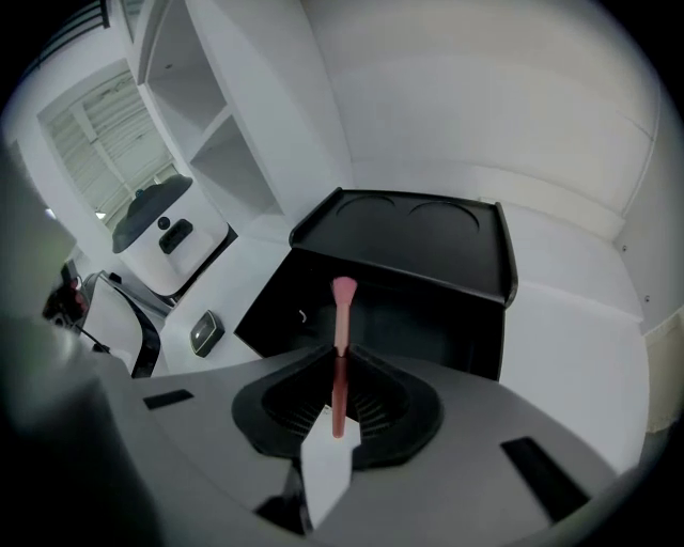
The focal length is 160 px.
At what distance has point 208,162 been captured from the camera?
286 mm

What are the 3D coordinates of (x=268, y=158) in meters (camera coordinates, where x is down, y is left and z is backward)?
(-0.147, 0.097, -0.180)

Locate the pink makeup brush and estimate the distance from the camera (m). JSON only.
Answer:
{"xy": [340, 346], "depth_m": 0.111}

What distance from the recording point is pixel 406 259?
5.80 inches

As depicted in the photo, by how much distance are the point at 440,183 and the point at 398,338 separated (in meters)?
0.32

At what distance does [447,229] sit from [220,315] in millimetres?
378

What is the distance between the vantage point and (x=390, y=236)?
0.17 meters

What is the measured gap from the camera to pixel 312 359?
0.284 ft

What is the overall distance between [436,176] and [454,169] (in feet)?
0.13

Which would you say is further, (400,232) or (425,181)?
(425,181)

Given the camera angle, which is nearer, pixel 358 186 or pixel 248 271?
pixel 248 271

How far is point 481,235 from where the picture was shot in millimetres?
138

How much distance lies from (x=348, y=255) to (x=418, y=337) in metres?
0.12

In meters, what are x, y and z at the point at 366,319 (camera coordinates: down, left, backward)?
(0.060, -0.029, -0.185)

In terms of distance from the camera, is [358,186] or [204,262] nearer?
[358,186]

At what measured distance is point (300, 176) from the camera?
0.766 feet

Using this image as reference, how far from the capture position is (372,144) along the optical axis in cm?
30.0

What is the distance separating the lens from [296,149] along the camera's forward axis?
210 millimetres
